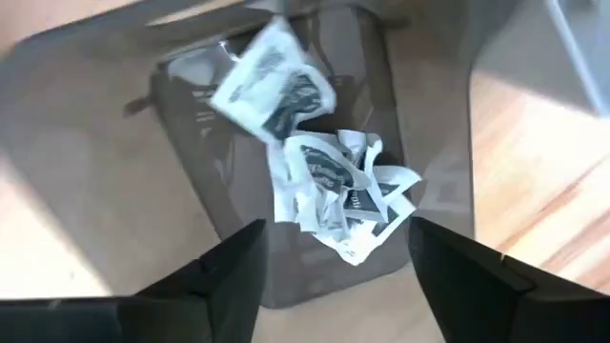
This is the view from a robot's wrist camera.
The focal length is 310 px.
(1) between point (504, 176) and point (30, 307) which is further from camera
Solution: point (504, 176)
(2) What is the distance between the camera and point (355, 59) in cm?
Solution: 15.2 cm
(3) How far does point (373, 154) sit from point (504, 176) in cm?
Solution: 10.2 cm
